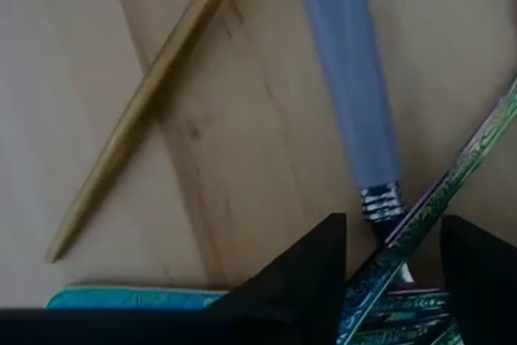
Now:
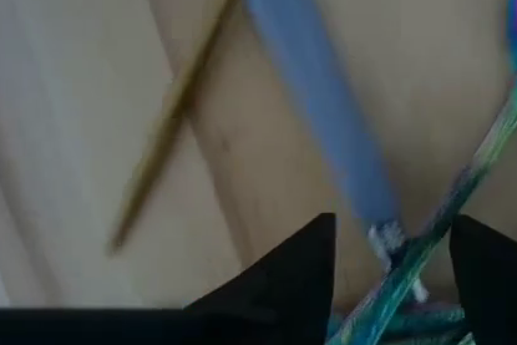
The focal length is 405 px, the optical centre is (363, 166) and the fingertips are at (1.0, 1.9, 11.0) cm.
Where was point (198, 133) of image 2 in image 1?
[166, 131]
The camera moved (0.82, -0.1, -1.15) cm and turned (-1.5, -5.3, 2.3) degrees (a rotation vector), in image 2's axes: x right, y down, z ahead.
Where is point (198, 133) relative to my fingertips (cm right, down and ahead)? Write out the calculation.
Match in image 1: (166, 131)
Lens distortion: small
Corrected for the turn = (166, 131) rotated by (1.5, 5.3, -2.3) degrees = (209, 129)
Disparity in x = 209 - 198 = 11 px
Pixels from centre = 209 - 363 = -154 px
Depth = (focal length * move right - pixels from centre * move ahead) / disparity = (405 * 0.82 - (-154) * (-1.15)) / 11 = (332.1 - 177.1) / 11 = 155 / 11 = 14.1 cm
Right of the camera = (x - centre x) * depth / focal length = (198 - 363) * 14.1 / 405 = -5.7 cm
Down from the camera = (y - centre y) * depth / focal length = (133 - 166) * 14.1 / 405 = -1.1 cm
Offset = (right, down, depth) - fingertips = (-5.7, -1.1, 14.1) - (1.0, 1.9, 11.0) = (-6.7, -3.0, 3.1) cm
Between the fingers? no
